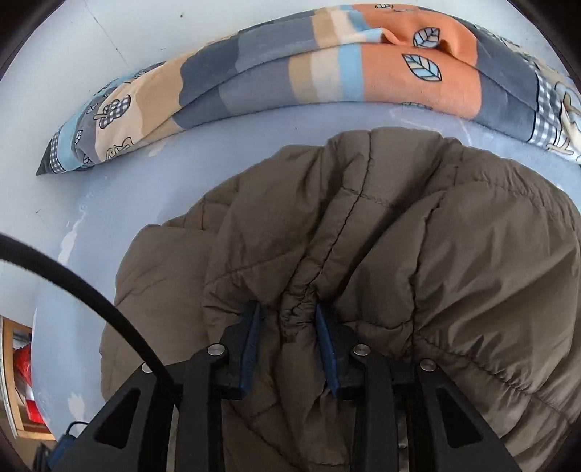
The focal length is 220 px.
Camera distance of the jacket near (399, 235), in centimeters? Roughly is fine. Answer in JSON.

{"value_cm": 9}

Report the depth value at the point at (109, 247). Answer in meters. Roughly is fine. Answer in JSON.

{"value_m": 0.28}

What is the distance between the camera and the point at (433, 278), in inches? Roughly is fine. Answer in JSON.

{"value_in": 3}

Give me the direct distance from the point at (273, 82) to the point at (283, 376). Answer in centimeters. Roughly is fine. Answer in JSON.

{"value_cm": 31}

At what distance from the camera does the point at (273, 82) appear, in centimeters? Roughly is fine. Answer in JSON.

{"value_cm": 23}

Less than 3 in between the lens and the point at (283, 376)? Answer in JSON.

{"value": false}

